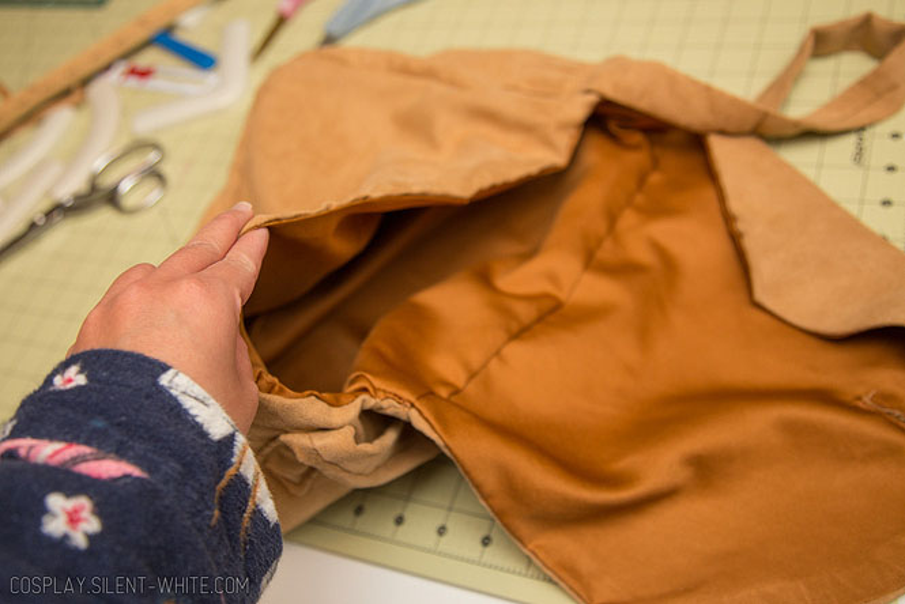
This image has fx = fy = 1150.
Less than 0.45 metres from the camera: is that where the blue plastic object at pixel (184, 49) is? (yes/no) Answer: no
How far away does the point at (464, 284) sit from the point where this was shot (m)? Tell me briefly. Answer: From where the picture was taken, the point at (464, 284) is about 0.697 metres away.
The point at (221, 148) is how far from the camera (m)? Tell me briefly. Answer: Along the camera's viewing axis, the point at (221, 148) is 0.940 metres out.
